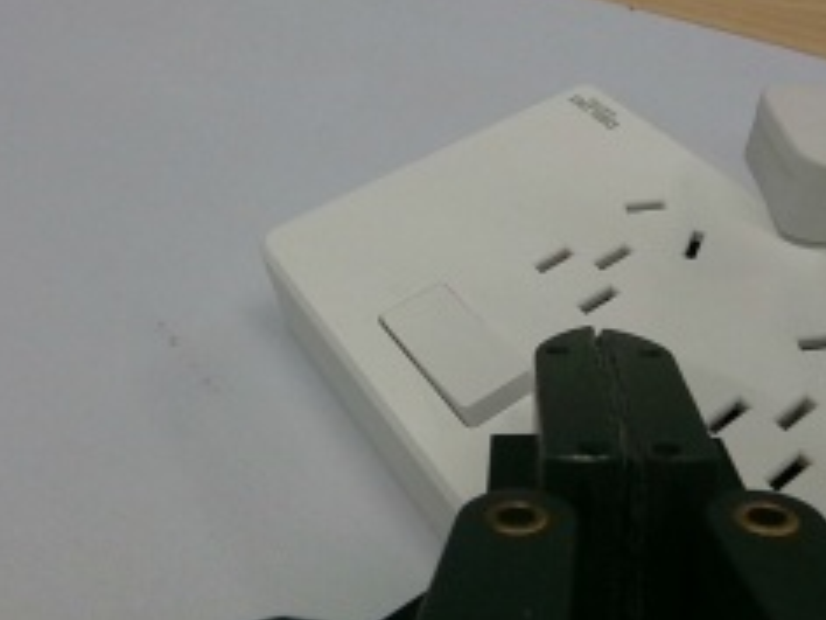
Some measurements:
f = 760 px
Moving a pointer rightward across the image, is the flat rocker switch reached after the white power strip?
no

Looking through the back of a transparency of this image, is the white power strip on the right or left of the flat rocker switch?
left

